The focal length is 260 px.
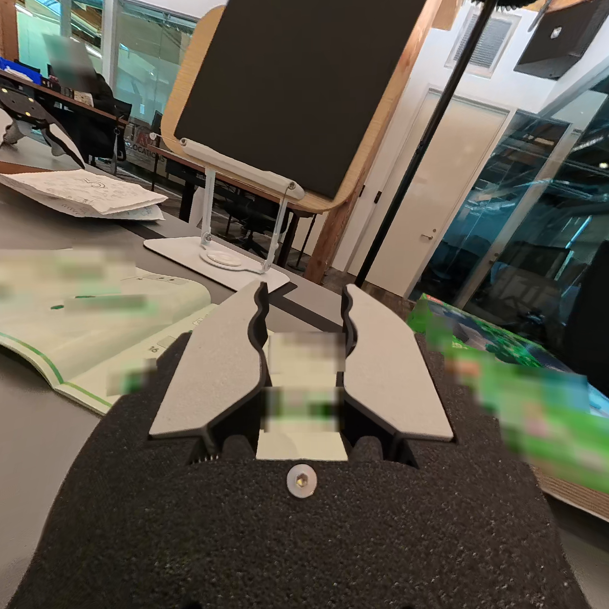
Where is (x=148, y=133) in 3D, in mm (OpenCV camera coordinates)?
(-2752, -3015, 4510)

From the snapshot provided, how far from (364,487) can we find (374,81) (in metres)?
0.46

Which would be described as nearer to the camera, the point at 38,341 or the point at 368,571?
the point at 368,571

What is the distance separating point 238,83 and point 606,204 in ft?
16.91

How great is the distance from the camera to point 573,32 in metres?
2.24

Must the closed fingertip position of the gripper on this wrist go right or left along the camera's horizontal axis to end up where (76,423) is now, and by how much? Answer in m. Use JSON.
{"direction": "left", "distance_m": 0.136}

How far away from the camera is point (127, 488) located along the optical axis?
5.1cm

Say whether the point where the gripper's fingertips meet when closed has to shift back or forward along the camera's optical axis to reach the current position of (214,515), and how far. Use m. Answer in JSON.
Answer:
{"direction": "back", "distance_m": 0.099}

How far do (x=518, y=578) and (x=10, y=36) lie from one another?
586.1 cm

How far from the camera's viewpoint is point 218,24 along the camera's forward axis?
398 millimetres

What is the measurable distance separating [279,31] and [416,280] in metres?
3.61

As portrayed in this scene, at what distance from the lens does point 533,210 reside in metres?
3.25

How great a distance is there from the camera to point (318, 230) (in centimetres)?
387.1

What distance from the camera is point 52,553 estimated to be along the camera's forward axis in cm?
4.3

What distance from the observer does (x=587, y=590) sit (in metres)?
0.17

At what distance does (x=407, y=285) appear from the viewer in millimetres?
3691

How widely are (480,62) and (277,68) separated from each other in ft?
12.43

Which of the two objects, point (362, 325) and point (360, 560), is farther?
point (362, 325)

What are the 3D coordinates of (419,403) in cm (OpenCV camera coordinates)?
(3.1, 2.6, 6.8)

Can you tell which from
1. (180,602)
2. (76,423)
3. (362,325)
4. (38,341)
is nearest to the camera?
(180,602)

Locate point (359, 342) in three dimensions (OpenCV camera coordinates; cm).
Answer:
(1.9, 1.3, 8.9)

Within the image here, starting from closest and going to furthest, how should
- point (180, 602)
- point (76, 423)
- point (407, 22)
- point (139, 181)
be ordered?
point (180, 602)
point (76, 423)
point (407, 22)
point (139, 181)

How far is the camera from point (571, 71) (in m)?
2.37

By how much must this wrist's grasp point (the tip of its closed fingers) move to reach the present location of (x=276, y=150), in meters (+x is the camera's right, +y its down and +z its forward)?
(-0.041, -0.217, 0.233)

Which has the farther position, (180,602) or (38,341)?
(38,341)

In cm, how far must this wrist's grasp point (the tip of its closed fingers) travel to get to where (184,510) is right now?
11.1

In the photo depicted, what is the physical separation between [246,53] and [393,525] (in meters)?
0.55
